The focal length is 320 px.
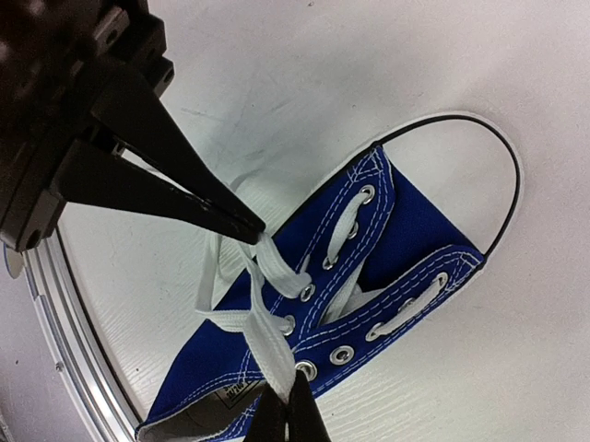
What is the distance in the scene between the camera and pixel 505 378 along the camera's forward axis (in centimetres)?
14.0

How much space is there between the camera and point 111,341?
25.0 centimetres

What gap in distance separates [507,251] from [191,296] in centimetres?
20.7

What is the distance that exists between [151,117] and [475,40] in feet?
0.642

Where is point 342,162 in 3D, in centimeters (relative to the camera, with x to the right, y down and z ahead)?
(3.2, -3.5, 18.5)

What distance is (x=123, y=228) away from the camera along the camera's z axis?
24.8cm

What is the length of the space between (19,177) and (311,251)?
0.125 m

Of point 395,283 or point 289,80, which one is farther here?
point 289,80

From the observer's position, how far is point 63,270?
0.273 meters

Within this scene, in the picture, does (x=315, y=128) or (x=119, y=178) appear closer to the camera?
(x=119, y=178)

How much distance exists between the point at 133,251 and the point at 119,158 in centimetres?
17.7

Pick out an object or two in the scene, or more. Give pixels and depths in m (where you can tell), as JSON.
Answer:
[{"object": "lace", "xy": [268, 343]}, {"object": "shoe", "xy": [417, 231], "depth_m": 0.127}]

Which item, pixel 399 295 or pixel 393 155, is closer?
pixel 399 295

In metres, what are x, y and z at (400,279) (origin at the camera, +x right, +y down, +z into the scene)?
(0.046, 0.024, 0.123)

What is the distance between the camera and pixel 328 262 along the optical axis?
0.140 m

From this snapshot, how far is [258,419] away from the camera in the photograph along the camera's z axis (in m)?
0.066

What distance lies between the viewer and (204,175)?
10.7cm

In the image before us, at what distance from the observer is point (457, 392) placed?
0.150m
